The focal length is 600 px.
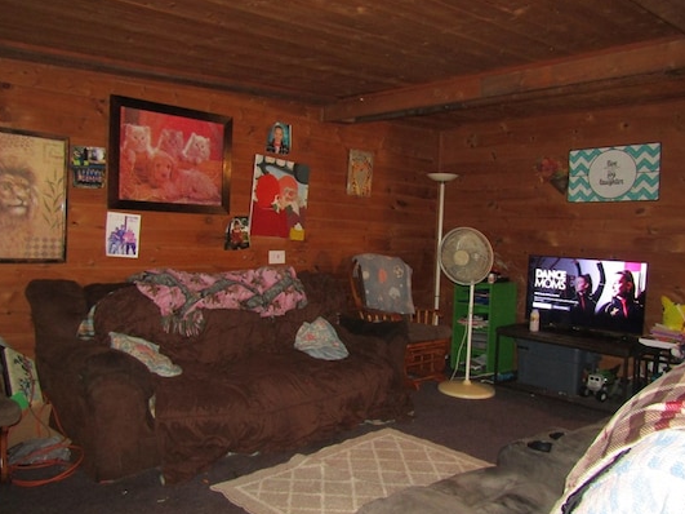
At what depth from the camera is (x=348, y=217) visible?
5.38 m

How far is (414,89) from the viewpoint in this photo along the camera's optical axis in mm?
4329

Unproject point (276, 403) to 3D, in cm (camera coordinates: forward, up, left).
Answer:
(335, -81, 36)

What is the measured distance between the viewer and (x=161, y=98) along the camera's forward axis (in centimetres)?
414

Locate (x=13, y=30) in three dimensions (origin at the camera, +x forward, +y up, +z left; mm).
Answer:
(3231, 1184, 1718)

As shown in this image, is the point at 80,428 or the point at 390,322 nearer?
the point at 80,428

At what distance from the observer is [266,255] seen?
480cm

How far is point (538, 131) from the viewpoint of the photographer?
5331 millimetres

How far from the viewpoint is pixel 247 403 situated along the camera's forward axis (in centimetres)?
325

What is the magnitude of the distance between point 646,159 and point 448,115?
5.53 ft

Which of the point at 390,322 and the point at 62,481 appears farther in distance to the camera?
the point at 390,322

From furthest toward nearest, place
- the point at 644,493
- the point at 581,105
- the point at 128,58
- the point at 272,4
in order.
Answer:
the point at 581,105 > the point at 128,58 > the point at 272,4 > the point at 644,493

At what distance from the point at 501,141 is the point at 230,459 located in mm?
3805

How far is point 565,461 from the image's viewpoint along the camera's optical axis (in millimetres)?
1957

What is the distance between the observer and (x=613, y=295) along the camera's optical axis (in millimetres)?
4576

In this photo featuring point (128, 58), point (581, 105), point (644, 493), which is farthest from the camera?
point (581, 105)

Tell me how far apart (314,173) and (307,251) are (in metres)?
0.65

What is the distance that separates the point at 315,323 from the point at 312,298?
10.8 inches

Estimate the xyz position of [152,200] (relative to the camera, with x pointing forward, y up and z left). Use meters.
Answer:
(4.12, 0.38, 1.27)

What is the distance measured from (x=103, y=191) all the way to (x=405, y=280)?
2.59 meters

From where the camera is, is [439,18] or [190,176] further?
[190,176]

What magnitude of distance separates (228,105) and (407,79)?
1328 mm

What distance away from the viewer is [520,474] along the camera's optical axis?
1.90 metres
